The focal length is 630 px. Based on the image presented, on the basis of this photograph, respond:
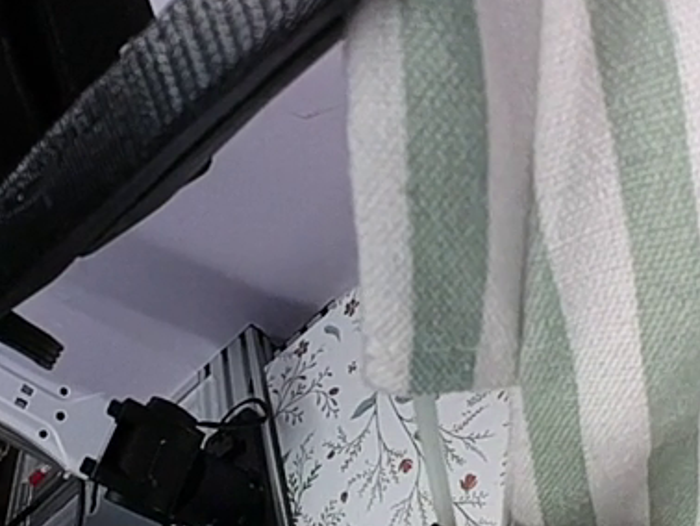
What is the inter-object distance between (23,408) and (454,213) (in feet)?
1.385

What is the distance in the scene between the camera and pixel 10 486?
99.9 centimetres

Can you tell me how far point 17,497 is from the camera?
872mm

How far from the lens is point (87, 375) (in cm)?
68.3

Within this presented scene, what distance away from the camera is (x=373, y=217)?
0.063 meters

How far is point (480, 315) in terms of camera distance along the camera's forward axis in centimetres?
6.9

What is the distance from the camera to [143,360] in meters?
0.702

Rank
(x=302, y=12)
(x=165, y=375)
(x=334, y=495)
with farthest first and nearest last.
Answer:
(x=165, y=375), (x=334, y=495), (x=302, y=12)

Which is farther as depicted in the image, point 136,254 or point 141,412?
point 136,254

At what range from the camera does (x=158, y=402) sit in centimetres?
45.2

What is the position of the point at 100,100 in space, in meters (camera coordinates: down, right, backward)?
(-0.016, -0.024, -0.057)

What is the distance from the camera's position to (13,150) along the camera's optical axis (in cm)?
7.4

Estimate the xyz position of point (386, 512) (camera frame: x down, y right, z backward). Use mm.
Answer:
(173, 26, -415)

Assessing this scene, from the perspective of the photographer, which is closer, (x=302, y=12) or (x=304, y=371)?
(x=302, y=12)

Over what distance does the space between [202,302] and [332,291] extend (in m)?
0.141

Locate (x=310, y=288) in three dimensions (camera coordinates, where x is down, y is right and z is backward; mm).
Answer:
(27, -43, -675)

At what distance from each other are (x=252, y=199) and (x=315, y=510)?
30.2 cm

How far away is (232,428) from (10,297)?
20.58 inches

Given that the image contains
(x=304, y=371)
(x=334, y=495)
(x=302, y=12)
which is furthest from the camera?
(x=304, y=371)

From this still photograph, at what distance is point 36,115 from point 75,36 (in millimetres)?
14

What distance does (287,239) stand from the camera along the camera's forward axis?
2.104ft

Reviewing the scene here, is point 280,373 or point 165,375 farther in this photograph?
point 165,375
